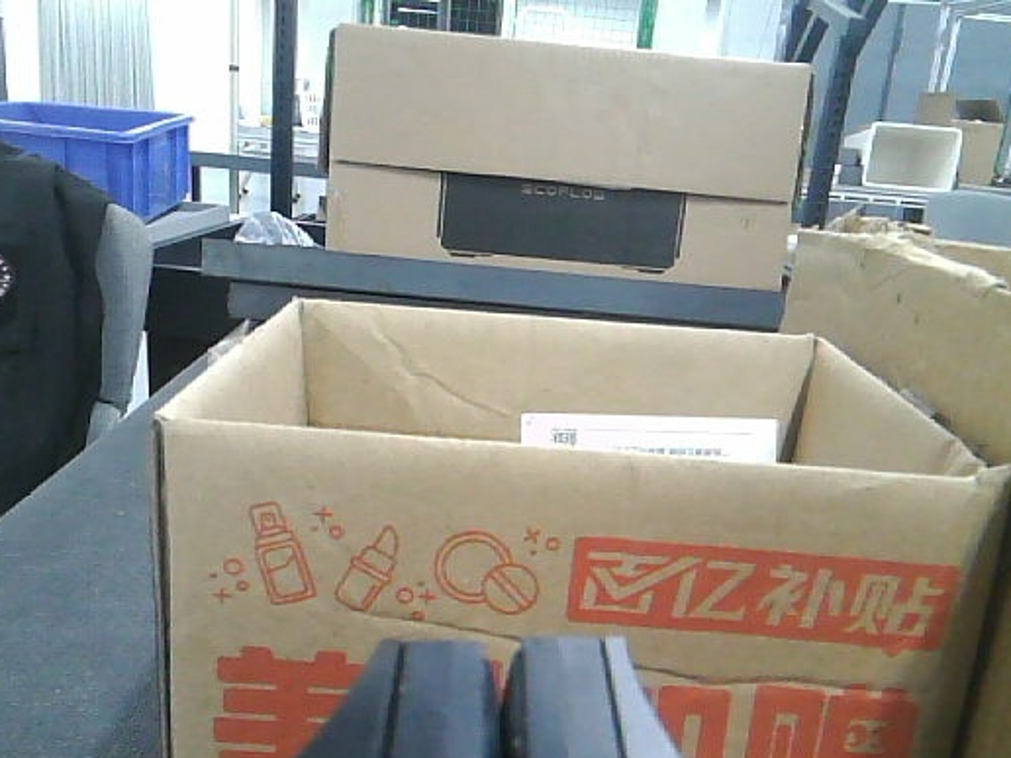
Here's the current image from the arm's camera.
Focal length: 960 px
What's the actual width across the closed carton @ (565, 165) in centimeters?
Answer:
20.1 cm
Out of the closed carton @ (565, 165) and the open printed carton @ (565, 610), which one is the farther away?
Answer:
the closed carton
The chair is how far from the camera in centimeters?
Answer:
117.2 cm
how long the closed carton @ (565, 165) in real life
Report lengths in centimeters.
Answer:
45.0 cm
